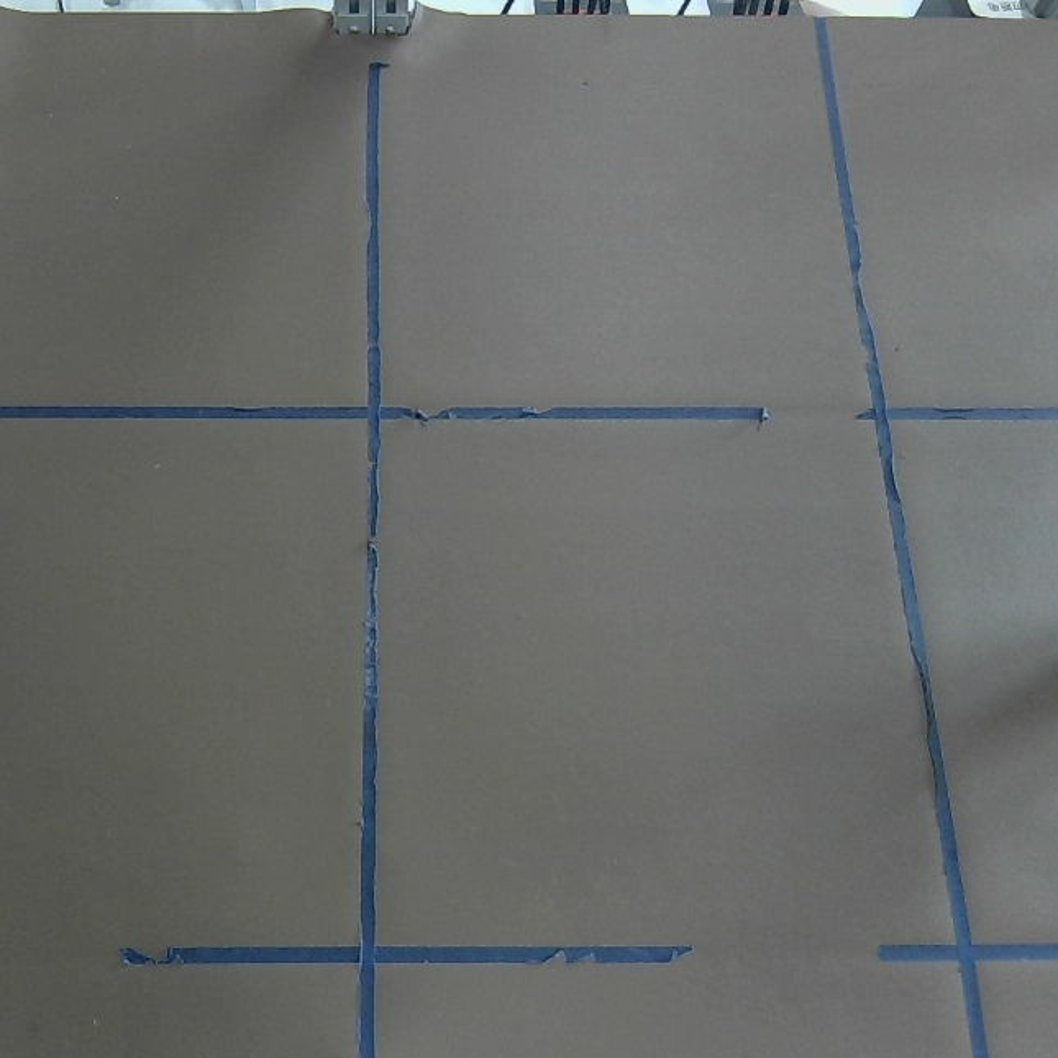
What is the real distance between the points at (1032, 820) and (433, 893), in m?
0.417
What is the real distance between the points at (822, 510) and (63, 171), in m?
0.683
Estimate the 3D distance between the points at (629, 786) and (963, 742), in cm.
24.3
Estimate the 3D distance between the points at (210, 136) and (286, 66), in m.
0.101
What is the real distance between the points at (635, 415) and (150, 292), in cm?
40.5
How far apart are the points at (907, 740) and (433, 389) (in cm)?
43.4
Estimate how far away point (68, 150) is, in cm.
98.5
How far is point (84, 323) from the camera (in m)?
0.927
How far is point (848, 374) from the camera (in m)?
0.913
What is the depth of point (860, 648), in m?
0.833
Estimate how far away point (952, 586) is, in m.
0.854
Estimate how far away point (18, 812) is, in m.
0.791
